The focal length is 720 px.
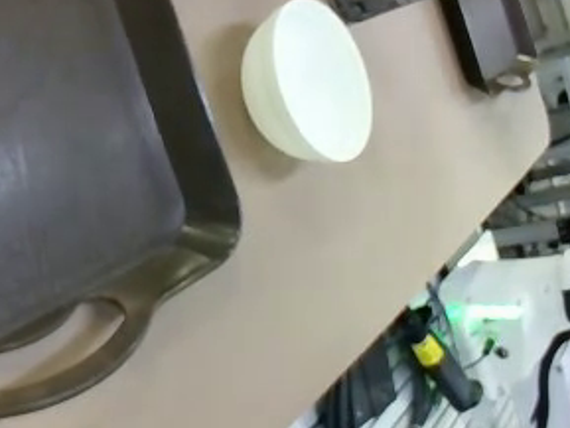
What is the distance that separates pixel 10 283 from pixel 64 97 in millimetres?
100

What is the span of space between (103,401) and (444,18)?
630 mm

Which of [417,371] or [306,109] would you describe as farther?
[417,371]

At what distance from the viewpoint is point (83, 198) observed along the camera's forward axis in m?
0.353

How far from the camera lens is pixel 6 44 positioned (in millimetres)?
325

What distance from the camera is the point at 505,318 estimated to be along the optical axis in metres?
0.996

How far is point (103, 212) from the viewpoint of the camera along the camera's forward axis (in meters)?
0.363

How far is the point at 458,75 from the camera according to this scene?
809 mm

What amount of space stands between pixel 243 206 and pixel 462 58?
18.22 inches

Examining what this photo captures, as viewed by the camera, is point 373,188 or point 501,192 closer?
point 373,188

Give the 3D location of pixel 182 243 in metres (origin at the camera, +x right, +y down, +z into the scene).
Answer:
(-0.058, 0.017, 0.401)

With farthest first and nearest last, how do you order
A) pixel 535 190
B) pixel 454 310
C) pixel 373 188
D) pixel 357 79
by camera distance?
pixel 535 190
pixel 454 310
pixel 373 188
pixel 357 79

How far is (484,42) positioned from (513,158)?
0.161 m

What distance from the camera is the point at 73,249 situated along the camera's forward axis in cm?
34.3

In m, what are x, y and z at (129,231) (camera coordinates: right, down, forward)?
(-0.083, 0.010, 0.375)

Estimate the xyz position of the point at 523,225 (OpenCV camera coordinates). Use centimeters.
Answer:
(94.6, 4.8, 273.4)

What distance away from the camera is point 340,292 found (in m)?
0.534

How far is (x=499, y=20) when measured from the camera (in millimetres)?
981

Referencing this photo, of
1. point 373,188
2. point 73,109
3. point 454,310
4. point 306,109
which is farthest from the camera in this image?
point 454,310

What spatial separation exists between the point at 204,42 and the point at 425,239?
0.310 meters

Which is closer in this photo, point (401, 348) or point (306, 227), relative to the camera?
point (306, 227)

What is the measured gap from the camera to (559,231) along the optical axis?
103.99 inches

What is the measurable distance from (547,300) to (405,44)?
0.462 meters
